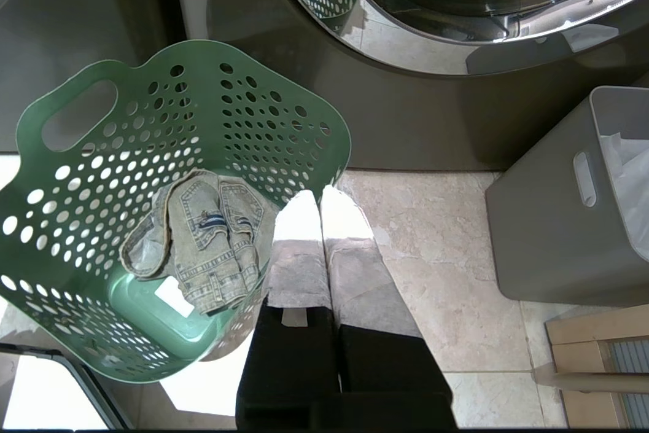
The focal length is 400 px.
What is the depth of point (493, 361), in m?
0.709
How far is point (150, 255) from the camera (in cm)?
66.7
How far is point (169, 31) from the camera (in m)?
0.526
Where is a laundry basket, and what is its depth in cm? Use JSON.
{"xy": [212, 113], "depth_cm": 60.6}
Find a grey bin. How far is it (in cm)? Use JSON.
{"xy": [569, 261], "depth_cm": 56.7}
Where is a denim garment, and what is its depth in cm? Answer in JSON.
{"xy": [203, 235], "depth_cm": 62.2}
